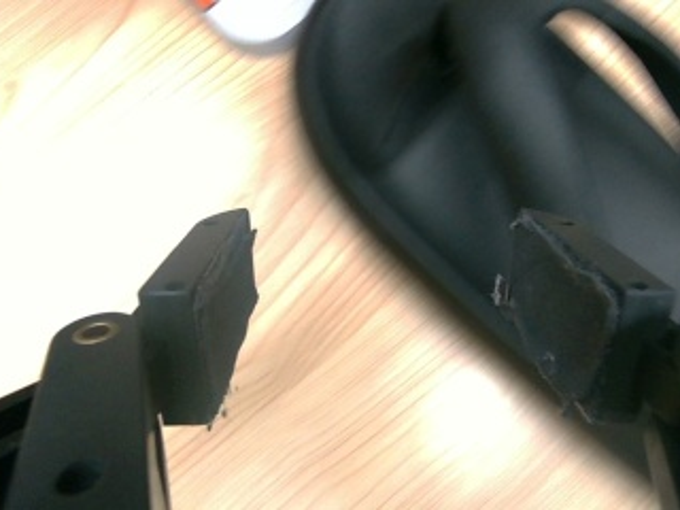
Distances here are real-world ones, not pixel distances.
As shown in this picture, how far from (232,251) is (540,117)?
0.414 ft

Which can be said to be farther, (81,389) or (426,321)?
(426,321)

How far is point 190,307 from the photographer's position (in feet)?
0.24

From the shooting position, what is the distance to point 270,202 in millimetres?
197

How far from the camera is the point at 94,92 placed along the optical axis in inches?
8.10

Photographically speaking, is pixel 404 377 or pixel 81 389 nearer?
pixel 81 389

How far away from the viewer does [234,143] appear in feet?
0.66

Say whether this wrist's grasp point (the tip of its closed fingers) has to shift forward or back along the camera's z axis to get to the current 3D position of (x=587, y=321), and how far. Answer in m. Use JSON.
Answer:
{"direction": "back", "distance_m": 0.033}

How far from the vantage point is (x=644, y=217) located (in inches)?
7.30

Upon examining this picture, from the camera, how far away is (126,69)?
0.21 metres

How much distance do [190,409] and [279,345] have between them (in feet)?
0.35

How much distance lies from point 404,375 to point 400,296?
3.1 centimetres

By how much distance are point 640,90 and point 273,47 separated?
16.7cm

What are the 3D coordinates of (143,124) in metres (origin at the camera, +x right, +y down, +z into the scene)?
(-0.086, -0.057, 0.203)

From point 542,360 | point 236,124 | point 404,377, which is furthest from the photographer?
point 236,124

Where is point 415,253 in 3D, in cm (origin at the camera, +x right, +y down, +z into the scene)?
(3.0, 0.0, 18.3)

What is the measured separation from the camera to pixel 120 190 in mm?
198

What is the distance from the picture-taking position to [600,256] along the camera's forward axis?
3.22 inches

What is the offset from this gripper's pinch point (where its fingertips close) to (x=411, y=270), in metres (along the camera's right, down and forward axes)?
(0.017, 0.005, 0.079)

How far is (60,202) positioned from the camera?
0.20 m

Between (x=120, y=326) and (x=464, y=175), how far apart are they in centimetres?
14.6

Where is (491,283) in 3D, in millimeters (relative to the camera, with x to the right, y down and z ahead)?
(59, 11, 178)

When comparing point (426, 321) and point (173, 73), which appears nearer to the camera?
point (426, 321)

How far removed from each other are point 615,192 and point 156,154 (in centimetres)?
19.5

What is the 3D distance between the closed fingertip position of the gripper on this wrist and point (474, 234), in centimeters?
8.2

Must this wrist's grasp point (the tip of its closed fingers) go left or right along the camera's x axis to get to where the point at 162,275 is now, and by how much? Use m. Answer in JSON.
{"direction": "left", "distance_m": 0.043}

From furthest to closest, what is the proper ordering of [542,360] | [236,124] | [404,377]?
[236,124]
[404,377]
[542,360]
